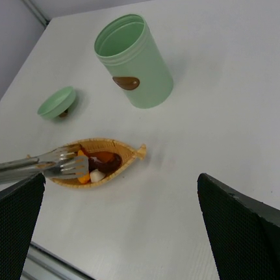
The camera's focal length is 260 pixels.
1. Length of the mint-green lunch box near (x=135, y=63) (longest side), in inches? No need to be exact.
approx. 7 inches
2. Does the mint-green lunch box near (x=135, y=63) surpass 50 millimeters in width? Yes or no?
yes
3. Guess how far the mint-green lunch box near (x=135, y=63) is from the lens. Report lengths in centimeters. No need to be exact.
approx. 44 centimeters
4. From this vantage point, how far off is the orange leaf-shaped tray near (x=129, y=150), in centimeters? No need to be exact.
approx. 46 centimeters
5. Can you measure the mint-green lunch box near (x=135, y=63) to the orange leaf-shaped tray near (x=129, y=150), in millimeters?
approx. 153 millimeters
